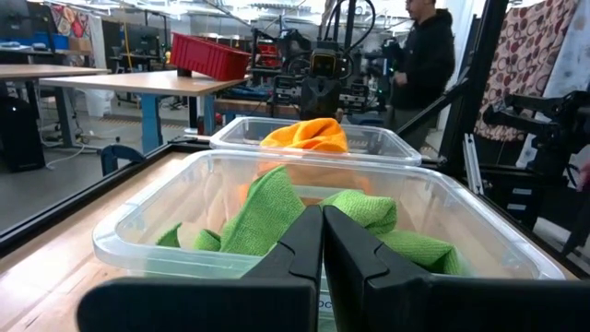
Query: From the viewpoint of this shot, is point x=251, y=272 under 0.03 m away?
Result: no
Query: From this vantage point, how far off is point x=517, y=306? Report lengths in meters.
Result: 0.035 m
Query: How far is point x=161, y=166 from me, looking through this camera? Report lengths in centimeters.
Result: 66.3 cm
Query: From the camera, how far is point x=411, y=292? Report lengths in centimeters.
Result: 4.3 cm
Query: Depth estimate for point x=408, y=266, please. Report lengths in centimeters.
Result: 6.4 cm
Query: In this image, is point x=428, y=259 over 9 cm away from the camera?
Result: yes
